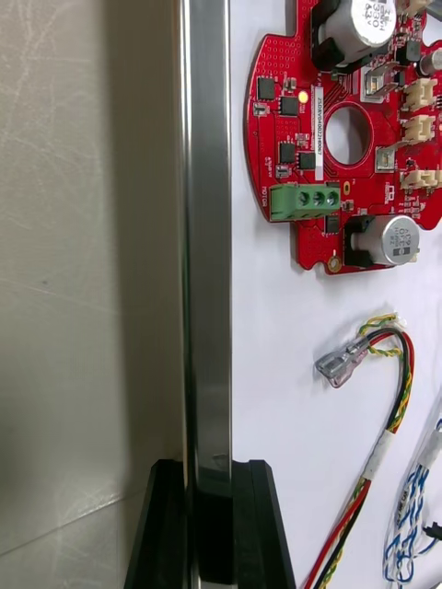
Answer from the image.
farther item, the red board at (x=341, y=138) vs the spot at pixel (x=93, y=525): The red board at (x=341, y=138)
